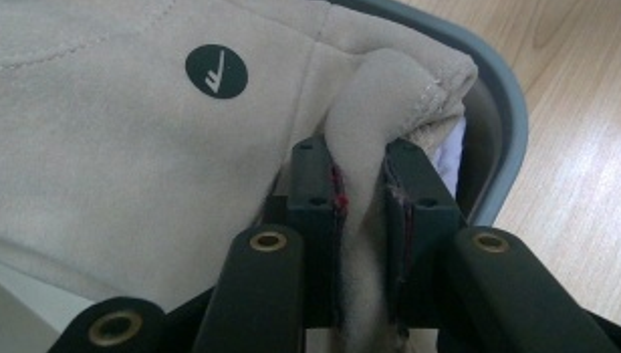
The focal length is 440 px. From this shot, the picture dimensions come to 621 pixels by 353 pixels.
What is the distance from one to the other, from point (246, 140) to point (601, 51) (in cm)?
19.3

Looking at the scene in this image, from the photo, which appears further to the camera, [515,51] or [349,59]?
[515,51]

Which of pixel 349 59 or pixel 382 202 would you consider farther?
pixel 349 59

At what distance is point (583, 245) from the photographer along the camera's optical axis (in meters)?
0.198

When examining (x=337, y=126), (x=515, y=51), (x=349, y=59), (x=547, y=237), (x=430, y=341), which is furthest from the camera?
(x=515, y=51)

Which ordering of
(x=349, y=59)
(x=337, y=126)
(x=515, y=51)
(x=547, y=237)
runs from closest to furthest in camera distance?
(x=337, y=126) < (x=349, y=59) < (x=547, y=237) < (x=515, y=51)

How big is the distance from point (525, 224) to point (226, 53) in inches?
6.04

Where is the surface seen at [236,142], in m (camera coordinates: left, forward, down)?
(0.025, 0.150, -0.012)

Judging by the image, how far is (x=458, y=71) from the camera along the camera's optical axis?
0.411 feet

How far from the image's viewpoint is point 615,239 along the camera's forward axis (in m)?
0.196

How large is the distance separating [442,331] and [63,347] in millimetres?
61

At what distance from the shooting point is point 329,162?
0.325 ft

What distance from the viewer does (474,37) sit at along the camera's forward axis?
0.129m

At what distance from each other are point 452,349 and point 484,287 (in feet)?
0.065

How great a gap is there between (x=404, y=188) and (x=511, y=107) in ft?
0.221

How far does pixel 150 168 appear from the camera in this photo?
0.148 meters

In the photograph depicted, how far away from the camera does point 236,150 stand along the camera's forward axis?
0.489 ft

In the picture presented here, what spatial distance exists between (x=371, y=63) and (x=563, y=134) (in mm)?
134

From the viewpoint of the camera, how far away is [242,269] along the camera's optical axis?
6.7 cm

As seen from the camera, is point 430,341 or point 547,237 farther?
point 547,237

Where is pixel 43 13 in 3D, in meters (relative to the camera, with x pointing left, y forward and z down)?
(0.101, 0.162, -0.062)

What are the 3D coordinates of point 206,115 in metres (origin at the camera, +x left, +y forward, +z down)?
(0.036, 0.153, -0.021)

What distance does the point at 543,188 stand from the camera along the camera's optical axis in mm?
207
